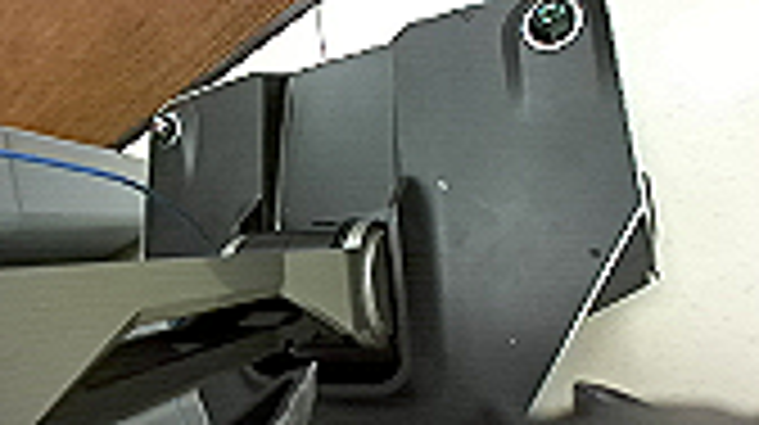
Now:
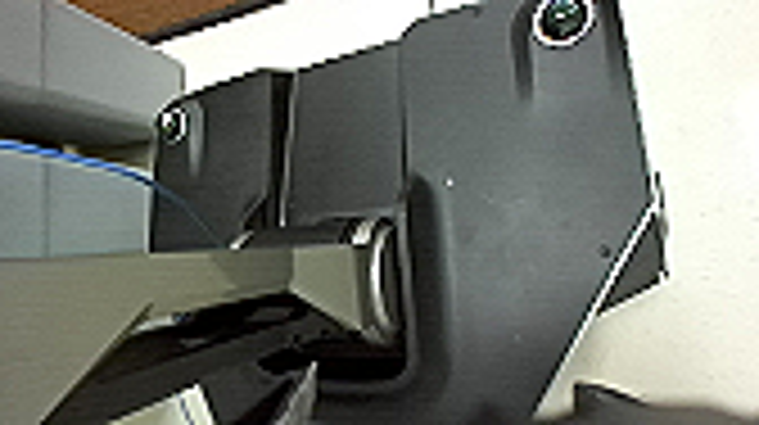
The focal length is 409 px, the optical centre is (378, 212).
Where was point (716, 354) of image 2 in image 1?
[748, 246]
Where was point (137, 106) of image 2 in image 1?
[118, 208]
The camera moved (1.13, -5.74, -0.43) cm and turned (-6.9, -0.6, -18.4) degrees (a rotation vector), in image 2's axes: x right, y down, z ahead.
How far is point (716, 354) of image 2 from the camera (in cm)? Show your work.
Match in image 1: (748, 246)
Lens distortion: small
Corrected for the turn = (748, 246) rotated by (6.9, 0.6, 18.4) degrees = (727, 312)
Disparity in y = 312 - 354 = -42 px
Pixels from centre = 312 - 212 = 100 px
Depth = (focal length · move down - pixels from centre · move ahead) / disparity = (409 · (-5.74) - 100 · (-0.43)) / (-42) = (-2347.66 - (-43)) / (-42) = -2304.66 / (-42) = 54.9 cm
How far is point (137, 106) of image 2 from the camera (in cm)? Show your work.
Match in image 1: (118, 208)
Lens distortion: small
Corrected for the turn = (118, 208) rotated by (6.9, 0.6, 18.4) degrees = (141, 77)
Disparity in y = 77 - 106 = -29 px
Pixels from centre = 77 - 212 = -135 px
Depth = (focal length · move down - pixels from centre · move ahead) / disparity = (409 · (-5.74) - (-135) · (-0.43)) / (-29) = (-2347.66 - 58.05) / (-29) = -2405.71 / (-29) = 83.0 cm
